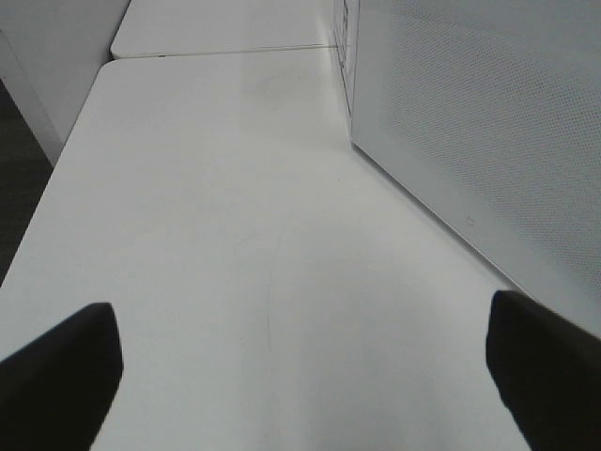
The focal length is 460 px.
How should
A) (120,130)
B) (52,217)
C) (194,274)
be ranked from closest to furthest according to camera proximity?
(194,274)
(52,217)
(120,130)

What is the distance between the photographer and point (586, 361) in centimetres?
8.4

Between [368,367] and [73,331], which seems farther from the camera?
[368,367]

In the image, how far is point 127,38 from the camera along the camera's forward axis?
29.39 inches

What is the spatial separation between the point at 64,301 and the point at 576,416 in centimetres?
43.1

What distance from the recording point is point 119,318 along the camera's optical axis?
1.345 ft

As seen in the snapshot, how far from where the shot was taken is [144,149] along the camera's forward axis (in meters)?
0.563

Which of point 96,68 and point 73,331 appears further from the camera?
point 96,68

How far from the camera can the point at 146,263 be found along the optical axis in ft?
1.473

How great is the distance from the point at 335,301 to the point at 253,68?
40.1 centimetres

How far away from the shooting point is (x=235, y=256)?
0.451 metres

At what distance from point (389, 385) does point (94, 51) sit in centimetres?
60.2

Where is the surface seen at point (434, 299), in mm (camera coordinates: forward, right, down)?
(410, 119, 83)

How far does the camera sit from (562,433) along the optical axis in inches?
3.59

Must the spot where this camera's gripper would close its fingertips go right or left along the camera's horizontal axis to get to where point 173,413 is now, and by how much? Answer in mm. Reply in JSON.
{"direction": "left", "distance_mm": 95}

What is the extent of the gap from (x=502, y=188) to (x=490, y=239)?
61mm

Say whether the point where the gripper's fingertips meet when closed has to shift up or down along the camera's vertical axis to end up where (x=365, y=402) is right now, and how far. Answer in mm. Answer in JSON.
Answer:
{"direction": "down", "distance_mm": 118}

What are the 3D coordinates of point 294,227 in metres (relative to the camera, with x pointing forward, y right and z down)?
(0.471, -0.004, 0.023)

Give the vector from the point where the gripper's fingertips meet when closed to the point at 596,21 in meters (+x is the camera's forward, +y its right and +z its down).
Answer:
(0.131, 0.161, -0.131)

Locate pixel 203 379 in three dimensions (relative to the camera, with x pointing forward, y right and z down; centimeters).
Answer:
(37.0, -7.6, 13.8)

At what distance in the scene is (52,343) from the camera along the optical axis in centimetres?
9.5

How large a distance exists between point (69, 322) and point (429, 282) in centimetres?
36.3

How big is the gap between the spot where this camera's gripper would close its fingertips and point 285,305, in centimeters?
29.6

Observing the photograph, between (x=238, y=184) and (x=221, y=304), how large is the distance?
0.152 metres

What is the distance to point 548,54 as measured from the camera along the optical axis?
11.20 inches

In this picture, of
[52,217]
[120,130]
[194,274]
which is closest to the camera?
[194,274]

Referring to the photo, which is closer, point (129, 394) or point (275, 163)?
point (129, 394)
